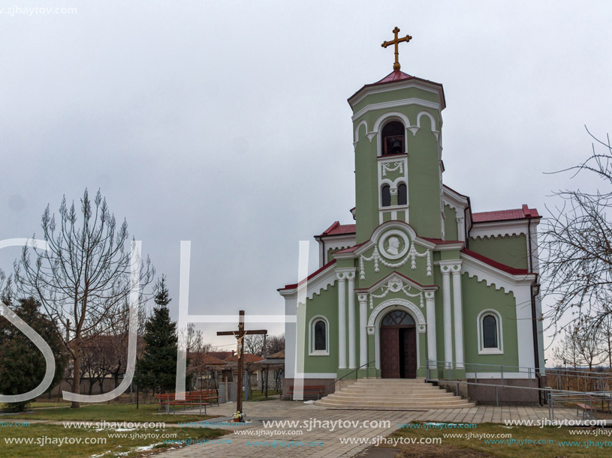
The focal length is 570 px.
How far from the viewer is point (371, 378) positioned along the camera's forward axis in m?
21.0

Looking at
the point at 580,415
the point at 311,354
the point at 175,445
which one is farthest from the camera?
the point at 311,354

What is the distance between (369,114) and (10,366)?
646 inches

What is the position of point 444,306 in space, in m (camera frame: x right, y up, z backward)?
(5.19, -2.89, -21.08)

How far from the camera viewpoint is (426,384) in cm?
1963

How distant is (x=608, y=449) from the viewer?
9662mm

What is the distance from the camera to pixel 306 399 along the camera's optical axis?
22.6 meters

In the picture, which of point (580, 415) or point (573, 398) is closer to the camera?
point (580, 415)

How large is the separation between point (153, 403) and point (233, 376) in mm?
8852

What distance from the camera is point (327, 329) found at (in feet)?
76.5

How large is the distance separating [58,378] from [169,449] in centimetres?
1278

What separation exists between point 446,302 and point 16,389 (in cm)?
1537

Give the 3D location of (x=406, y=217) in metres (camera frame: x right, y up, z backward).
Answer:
(4.03, 0.45, -22.60)

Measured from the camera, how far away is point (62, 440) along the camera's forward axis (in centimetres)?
1082

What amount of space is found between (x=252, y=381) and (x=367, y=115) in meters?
40.7

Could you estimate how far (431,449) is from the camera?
9.78 metres

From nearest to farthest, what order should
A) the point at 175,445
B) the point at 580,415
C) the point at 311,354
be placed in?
the point at 175,445 < the point at 580,415 < the point at 311,354

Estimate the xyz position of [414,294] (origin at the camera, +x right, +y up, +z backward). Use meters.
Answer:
(4.10, -2.50, -21.42)

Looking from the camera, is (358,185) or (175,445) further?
(358,185)

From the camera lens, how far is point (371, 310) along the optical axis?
21.8 meters

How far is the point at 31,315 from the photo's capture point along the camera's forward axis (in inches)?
797

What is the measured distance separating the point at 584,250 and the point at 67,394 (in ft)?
69.9

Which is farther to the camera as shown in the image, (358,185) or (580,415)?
(358,185)
